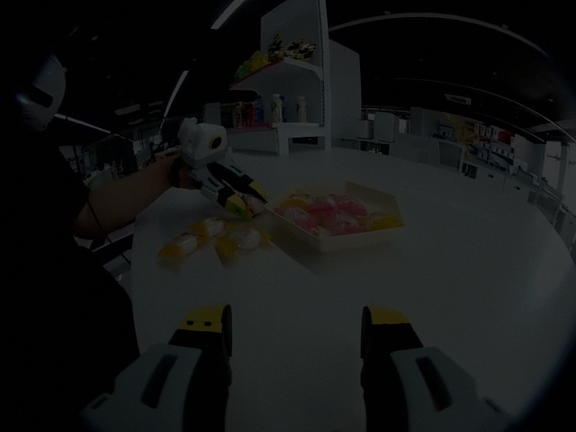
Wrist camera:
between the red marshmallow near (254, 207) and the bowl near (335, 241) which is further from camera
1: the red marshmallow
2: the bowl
1: the red marshmallow
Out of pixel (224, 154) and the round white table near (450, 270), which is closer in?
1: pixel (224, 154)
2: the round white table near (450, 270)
2: the round white table near (450, 270)
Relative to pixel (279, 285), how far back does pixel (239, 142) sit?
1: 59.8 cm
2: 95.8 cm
2: 95.8 cm
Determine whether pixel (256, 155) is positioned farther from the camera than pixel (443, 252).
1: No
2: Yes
2: Yes
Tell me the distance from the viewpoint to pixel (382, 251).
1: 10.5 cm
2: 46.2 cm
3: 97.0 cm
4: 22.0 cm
4: 22.0 cm
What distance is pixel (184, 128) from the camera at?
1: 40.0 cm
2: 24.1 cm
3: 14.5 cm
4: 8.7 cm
2: 24.1 cm
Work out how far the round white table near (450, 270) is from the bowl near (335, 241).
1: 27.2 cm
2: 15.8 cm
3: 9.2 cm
2: 15.8 cm
